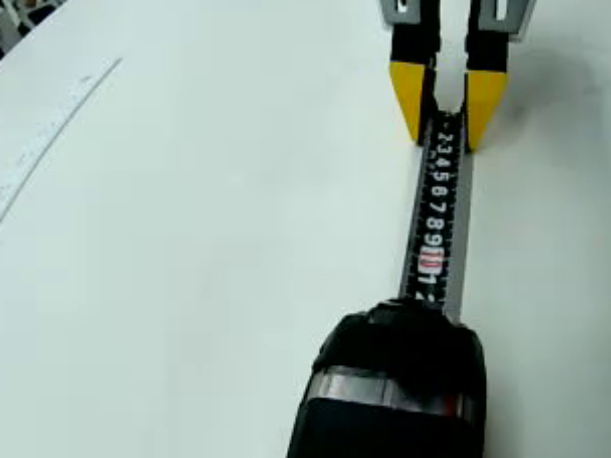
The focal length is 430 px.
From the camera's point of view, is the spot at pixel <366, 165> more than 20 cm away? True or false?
true
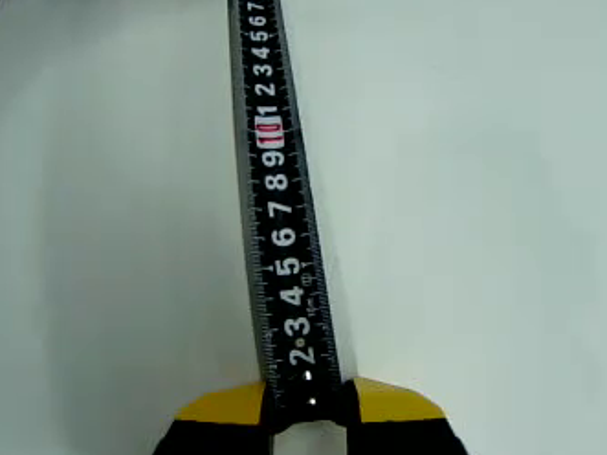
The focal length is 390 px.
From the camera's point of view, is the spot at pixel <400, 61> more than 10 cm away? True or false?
true
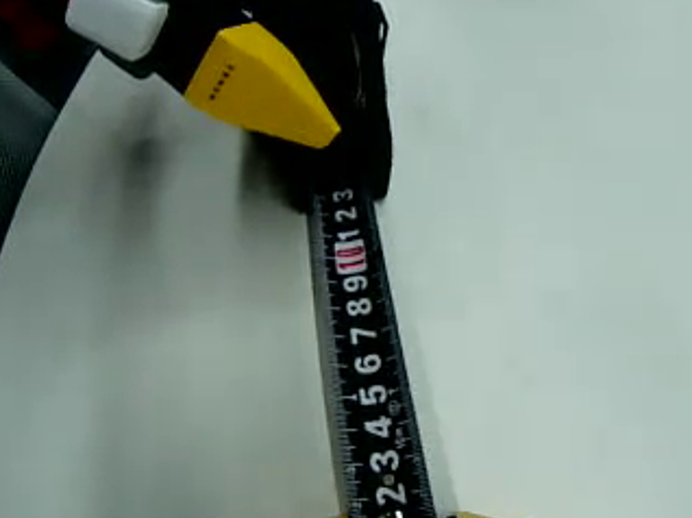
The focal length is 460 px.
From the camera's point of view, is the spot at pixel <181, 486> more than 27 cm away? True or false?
false
